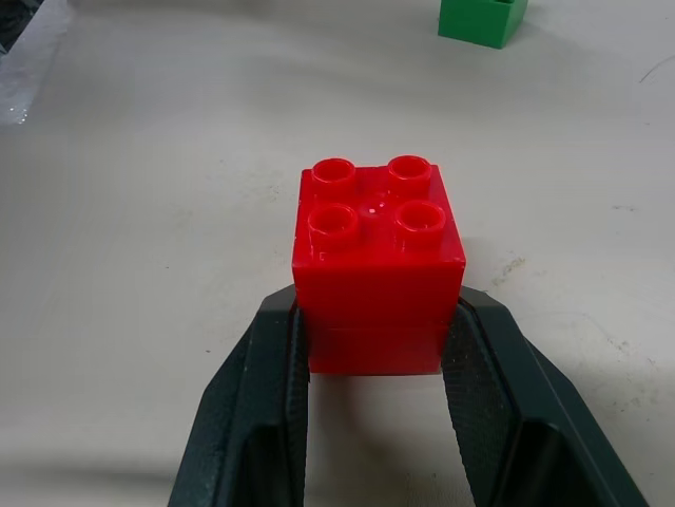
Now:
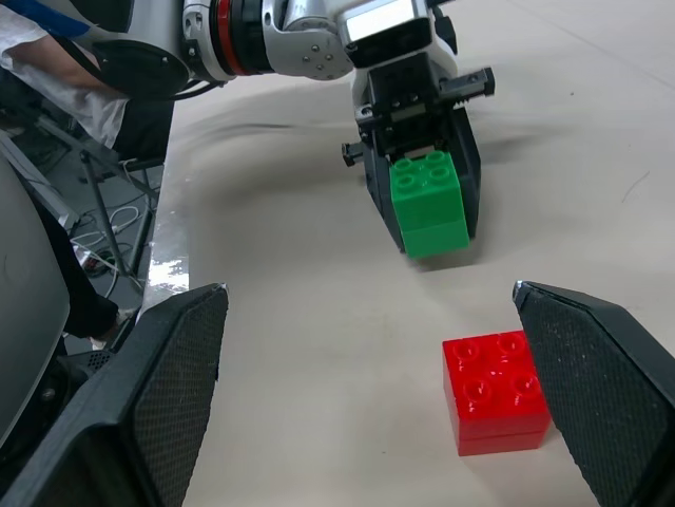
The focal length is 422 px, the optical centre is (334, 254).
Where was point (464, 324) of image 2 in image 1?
hidden
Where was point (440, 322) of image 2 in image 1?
hidden
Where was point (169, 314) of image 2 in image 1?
on the gripper
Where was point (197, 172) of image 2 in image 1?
out of view
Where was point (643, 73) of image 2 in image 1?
out of view
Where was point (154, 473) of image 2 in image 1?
on the gripper
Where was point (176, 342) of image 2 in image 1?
on the gripper
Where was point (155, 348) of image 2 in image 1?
on the gripper
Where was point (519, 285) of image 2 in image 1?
on the gripper
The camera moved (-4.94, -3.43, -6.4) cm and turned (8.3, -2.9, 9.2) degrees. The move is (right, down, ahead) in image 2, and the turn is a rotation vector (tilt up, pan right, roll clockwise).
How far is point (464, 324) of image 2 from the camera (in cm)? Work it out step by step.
In image 1: hidden, so can't triangulate
Estimated depth ≈ 19.6 cm
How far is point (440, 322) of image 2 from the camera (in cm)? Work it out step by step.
In image 1: hidden, so can't triangulate
Estimated depth ≈ 20.0 cm
